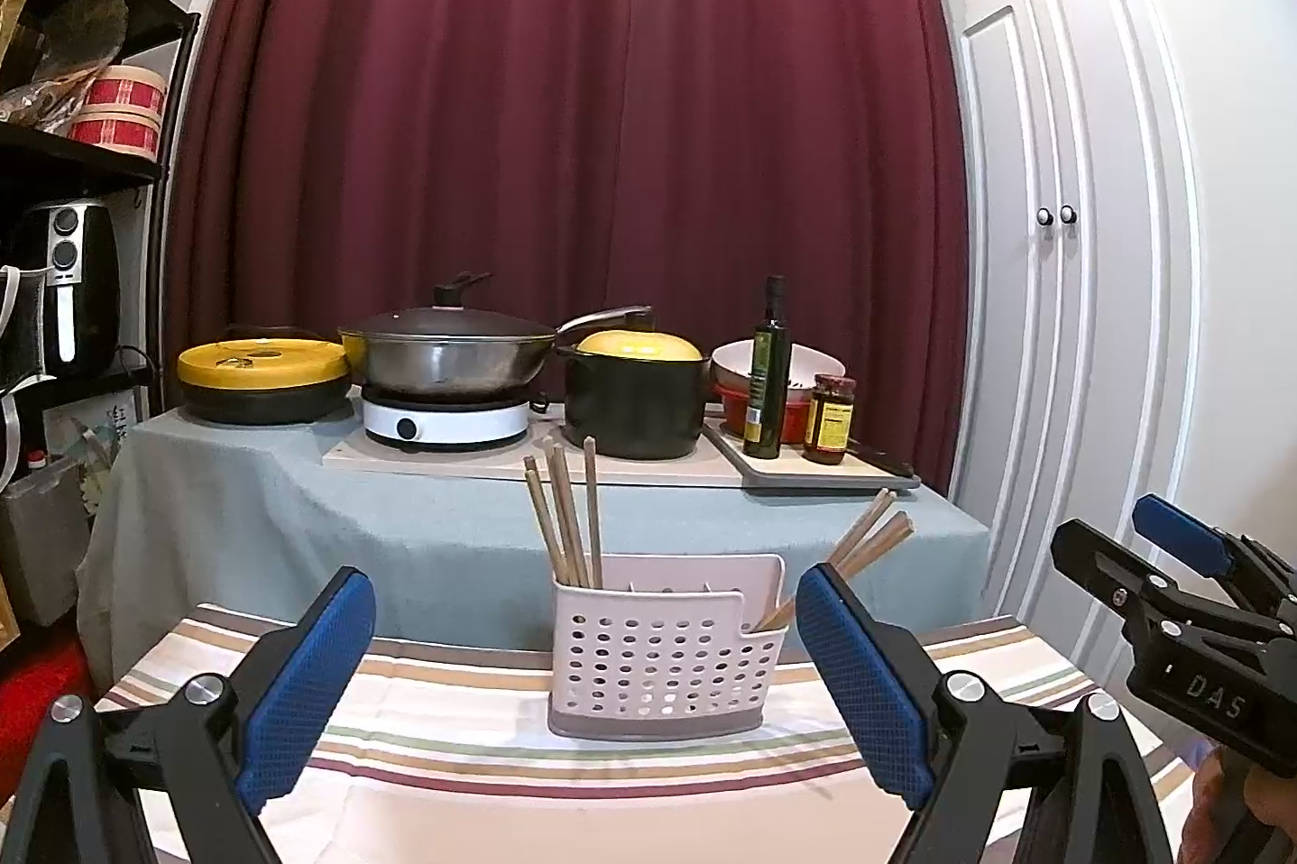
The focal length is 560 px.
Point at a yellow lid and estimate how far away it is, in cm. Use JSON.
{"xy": [619, 342], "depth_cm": 78.2}
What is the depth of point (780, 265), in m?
1.108
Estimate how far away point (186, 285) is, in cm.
94.0
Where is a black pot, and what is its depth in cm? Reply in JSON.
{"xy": [639, 407], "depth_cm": 77.6}
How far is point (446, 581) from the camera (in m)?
0.625
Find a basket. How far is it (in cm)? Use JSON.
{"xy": [654, 656], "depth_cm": 39.3}
